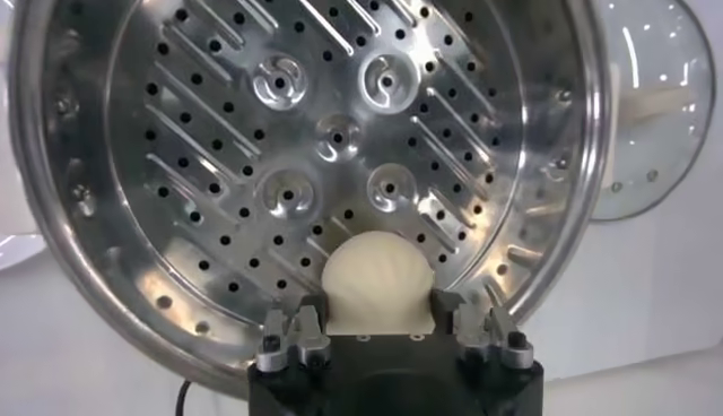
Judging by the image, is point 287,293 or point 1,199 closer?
point 287,293

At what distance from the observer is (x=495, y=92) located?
10.52 inches

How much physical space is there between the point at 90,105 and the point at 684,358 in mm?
758

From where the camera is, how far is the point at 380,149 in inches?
10.28

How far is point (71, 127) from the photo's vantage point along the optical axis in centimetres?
19.2

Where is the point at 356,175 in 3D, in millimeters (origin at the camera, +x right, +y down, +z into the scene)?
(-6, -27, 261)

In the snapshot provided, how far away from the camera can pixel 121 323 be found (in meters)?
0.173

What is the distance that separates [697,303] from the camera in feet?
1.769

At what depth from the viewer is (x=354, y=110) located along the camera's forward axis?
0.253 meters

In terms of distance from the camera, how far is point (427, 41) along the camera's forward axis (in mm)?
254

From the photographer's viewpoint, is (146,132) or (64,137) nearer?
(64,137)

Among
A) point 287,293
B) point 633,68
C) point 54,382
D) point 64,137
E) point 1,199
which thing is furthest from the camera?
point 633,68

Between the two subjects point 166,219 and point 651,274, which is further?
point 651,274

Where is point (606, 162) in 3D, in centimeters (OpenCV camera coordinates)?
(14.0, -3.0, 21.4)

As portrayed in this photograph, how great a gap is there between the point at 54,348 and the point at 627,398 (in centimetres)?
66.4

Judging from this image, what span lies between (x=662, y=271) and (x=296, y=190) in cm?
53.9

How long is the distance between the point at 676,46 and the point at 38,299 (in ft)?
2.506

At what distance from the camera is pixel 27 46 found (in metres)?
0.154

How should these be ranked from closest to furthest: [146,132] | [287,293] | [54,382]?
[146,132] < [287,293] < [54,382]

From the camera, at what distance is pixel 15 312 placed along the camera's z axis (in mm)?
359

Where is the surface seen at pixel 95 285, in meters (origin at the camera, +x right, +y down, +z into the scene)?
(-0.125, 0.033, 0.171)

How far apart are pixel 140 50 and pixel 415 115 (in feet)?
0.578

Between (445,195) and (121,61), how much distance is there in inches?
8.82
